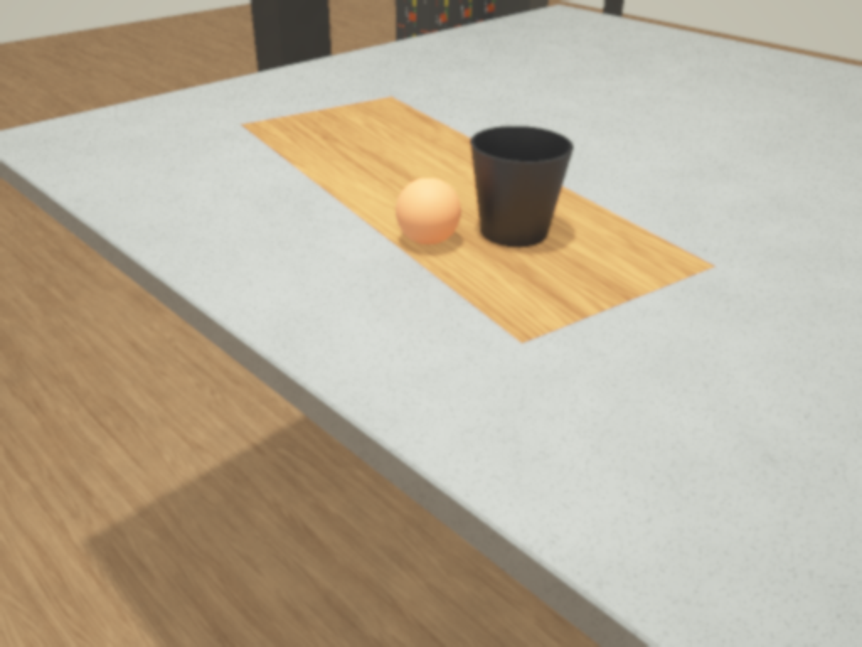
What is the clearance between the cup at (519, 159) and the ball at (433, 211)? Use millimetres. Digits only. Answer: 16
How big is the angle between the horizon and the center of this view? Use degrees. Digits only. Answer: 34
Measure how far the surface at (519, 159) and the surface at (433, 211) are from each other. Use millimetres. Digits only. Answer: 113
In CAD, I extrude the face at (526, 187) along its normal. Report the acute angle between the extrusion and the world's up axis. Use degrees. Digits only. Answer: 81
